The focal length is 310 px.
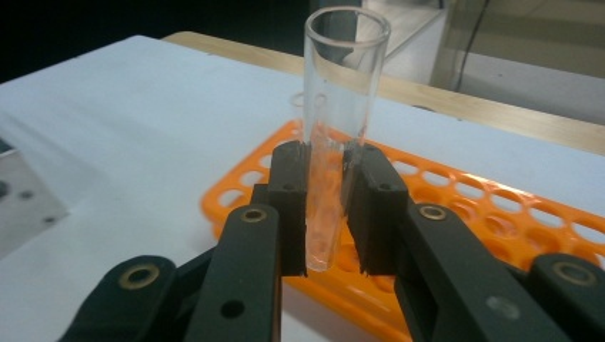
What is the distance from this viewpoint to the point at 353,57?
0.07 meters

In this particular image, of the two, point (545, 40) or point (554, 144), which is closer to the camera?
point (554, 144)

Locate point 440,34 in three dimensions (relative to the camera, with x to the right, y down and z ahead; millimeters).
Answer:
(1081, -1066, 2416)

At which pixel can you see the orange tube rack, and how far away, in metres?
(463, 207), 0.199 metres

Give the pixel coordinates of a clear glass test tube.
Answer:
[336, 143]

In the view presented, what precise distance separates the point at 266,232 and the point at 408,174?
178mm

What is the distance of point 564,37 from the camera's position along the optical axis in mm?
1146

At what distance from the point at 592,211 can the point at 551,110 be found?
5.533ft

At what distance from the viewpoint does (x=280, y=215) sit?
0.258ft

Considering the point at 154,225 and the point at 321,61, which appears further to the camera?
the point at 154,225

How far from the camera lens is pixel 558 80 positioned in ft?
5.83

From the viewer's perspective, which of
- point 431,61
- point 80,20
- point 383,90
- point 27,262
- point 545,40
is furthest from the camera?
point 431,61

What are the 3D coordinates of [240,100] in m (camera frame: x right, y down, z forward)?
(-0.080, -0.092, 0.404)

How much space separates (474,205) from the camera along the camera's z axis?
199 mm

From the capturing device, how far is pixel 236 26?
4.152 feet

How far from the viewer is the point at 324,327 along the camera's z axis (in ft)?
0.64

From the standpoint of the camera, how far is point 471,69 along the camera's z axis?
1.96 meters

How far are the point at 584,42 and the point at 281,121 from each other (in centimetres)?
135.9

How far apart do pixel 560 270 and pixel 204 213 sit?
0.625ft
